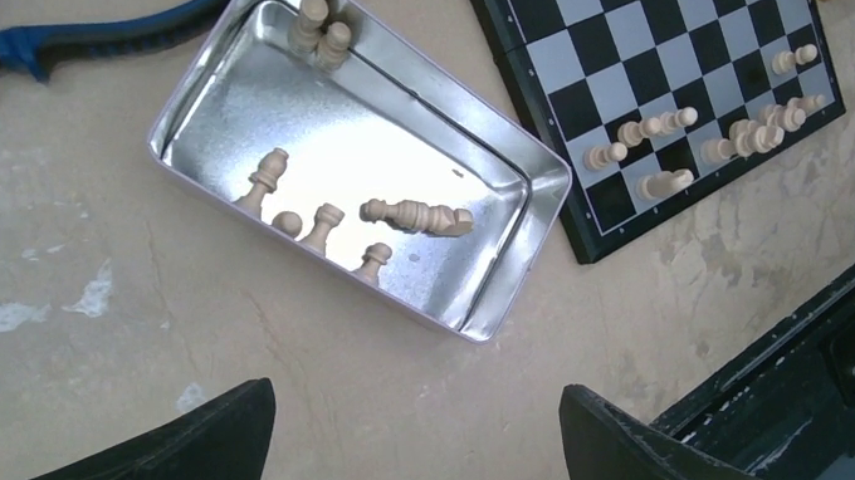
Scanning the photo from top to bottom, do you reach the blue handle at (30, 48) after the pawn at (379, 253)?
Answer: no
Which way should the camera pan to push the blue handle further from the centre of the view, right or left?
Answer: right
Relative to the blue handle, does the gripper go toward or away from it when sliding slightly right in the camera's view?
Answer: away from
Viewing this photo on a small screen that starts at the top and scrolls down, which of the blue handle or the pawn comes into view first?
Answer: the blue handle
